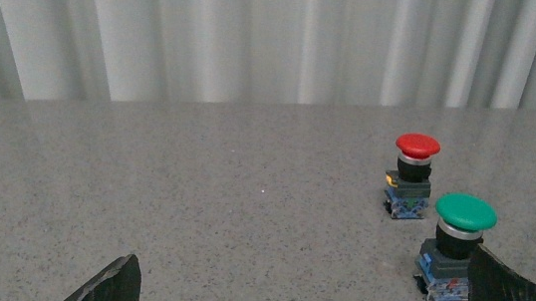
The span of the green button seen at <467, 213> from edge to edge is 1.4 in.
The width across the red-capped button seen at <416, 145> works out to 1.5 in.
